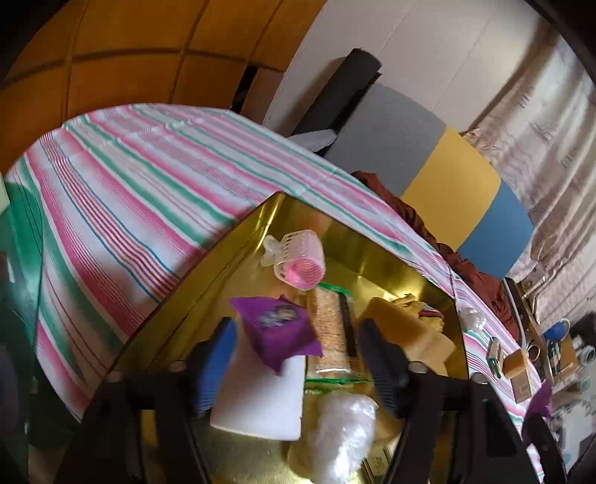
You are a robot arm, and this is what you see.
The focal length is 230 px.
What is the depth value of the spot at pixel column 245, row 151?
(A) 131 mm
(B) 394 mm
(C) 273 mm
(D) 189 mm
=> (B)
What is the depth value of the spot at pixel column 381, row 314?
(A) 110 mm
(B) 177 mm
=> (B)
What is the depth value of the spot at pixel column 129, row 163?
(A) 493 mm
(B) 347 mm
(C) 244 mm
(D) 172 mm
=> (C)
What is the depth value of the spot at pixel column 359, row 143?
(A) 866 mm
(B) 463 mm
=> (A)
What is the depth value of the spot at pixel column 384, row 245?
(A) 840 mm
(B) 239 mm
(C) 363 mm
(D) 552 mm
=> (C)
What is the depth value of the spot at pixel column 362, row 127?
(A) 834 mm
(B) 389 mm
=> (A)
